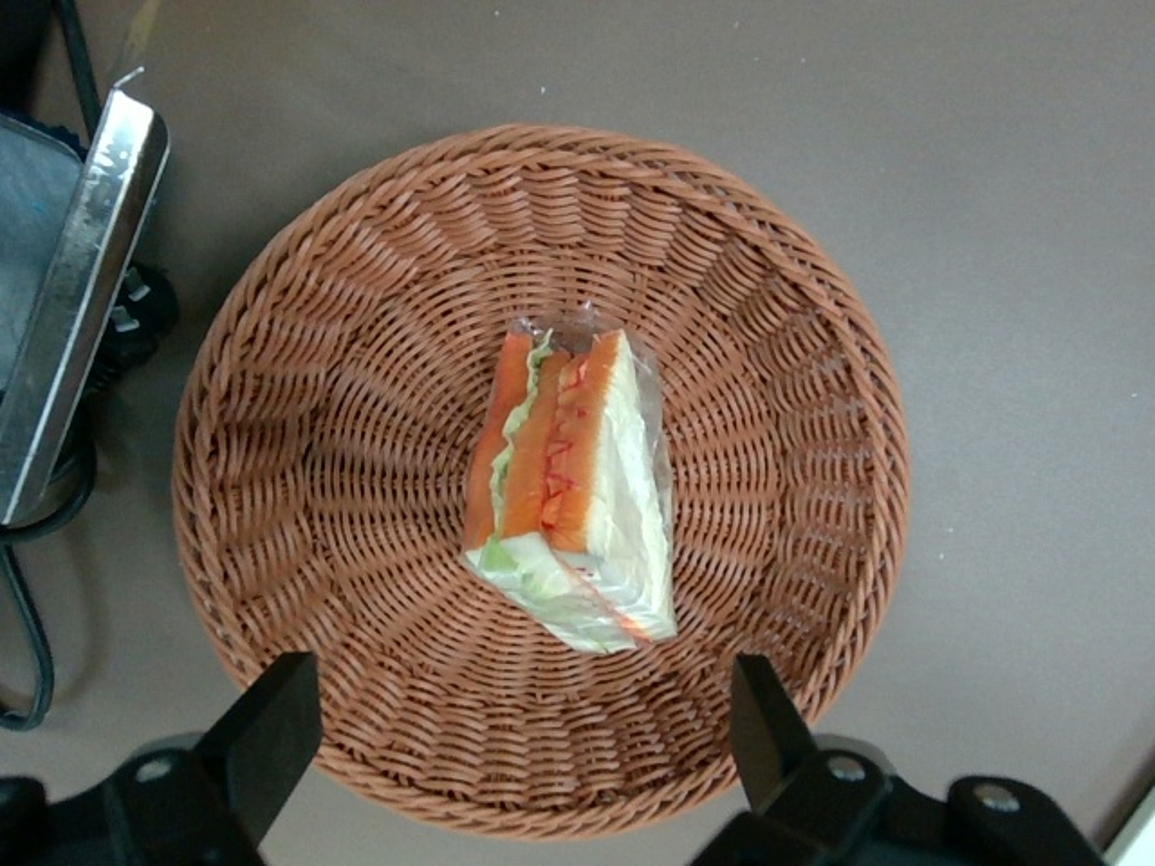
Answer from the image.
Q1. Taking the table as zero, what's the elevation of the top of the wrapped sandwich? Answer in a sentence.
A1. Its top is 5.4 inches up.

